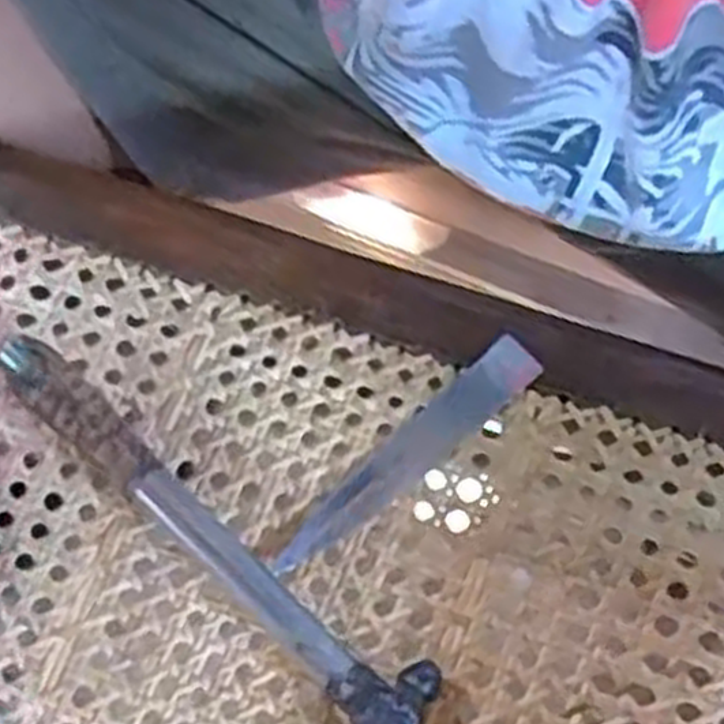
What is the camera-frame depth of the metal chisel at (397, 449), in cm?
45.7
